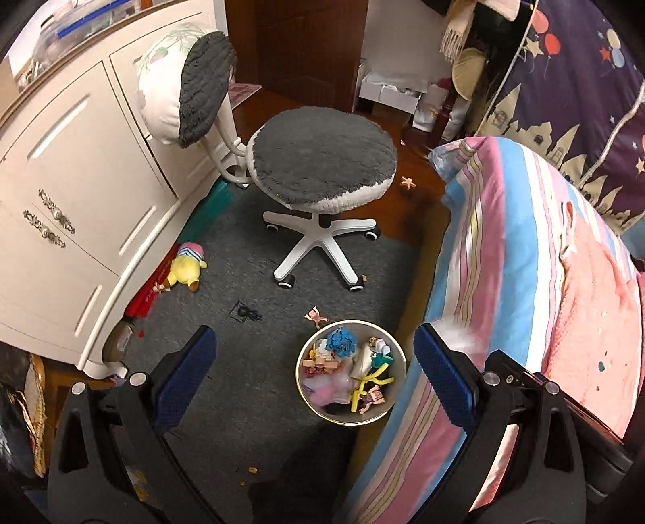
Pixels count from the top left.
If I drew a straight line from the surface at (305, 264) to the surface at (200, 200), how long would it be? Approximately 0.447 m.
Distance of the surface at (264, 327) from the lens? Its depth is about 0.770 m.
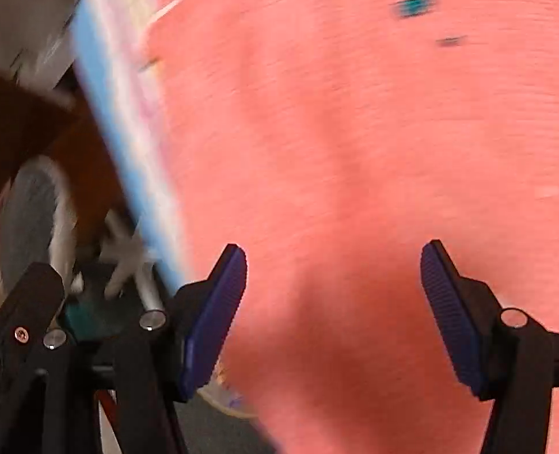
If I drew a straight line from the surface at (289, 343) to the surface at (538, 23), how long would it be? Approximately 0.303 m.
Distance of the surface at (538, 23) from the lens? Its depth is about 0.190 m.
